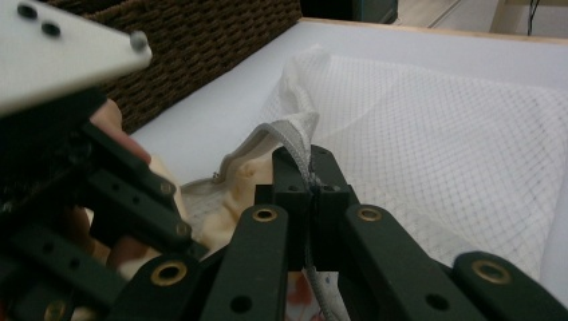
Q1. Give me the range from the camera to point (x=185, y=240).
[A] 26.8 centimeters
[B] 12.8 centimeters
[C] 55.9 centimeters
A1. B

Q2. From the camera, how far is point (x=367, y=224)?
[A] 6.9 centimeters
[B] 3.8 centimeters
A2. A

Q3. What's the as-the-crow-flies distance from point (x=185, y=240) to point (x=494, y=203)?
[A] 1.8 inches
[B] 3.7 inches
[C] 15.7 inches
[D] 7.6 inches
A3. D

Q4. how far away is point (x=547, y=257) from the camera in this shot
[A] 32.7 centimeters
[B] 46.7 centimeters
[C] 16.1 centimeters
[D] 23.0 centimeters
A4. C

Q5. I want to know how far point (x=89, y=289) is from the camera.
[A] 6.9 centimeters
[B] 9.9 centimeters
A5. B

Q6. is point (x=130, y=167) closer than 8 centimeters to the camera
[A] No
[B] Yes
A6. A

